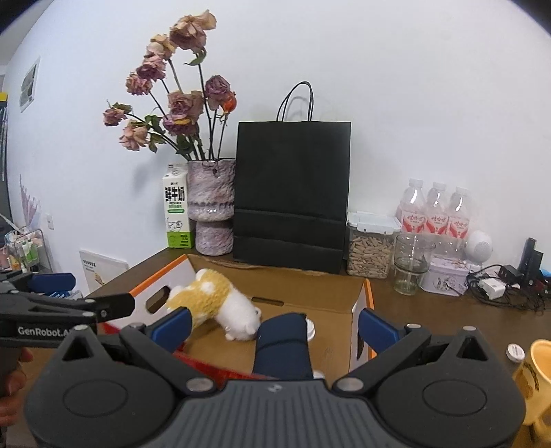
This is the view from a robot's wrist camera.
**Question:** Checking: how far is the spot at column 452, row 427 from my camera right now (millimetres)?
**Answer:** Roughly 32 millimetres from the viewpoint.

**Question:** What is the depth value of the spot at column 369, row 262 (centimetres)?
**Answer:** It's about 53.1 centimetres away.

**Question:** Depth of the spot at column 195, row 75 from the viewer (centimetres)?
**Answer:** The depth is 59.7 centimetres.

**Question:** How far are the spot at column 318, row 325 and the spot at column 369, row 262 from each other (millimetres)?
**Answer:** I'd say 215 millimetres.

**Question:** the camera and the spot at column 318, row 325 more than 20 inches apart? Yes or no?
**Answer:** No.

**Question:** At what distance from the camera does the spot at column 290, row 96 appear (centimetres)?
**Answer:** 55.6 centimetres from the camera.

